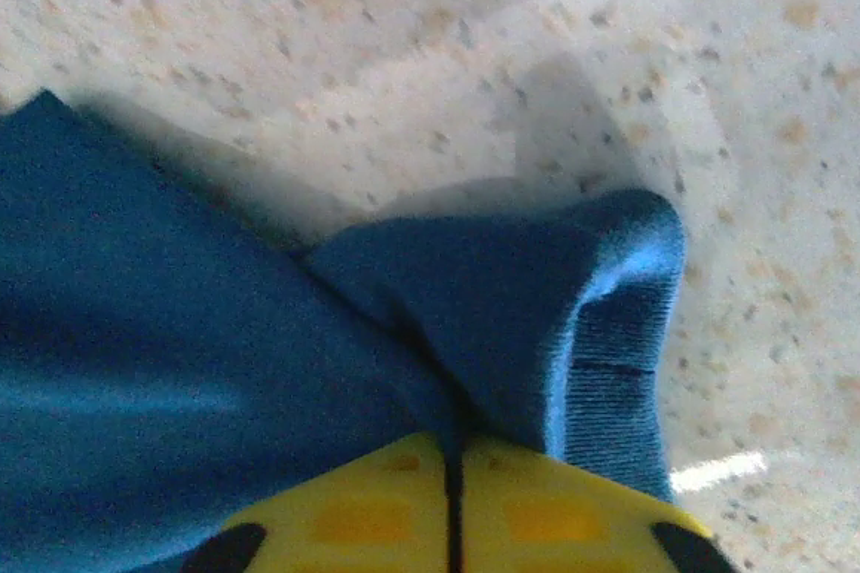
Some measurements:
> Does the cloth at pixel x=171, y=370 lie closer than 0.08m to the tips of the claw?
yes
